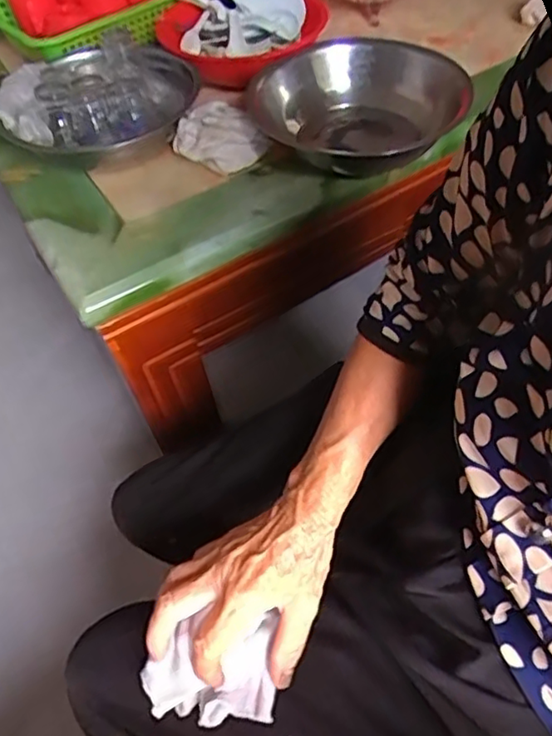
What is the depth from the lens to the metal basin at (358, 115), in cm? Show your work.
Opposite edges: (245, 101), (473, 101)
True span across the view ≈ 30.1 cm
Span in pixels = 473 - 245 = 228 px
Focal length ≈ 610 px
Depth = focal length * true span / span in pixels = 610 * 30.1 / 228 = 80.5 cm
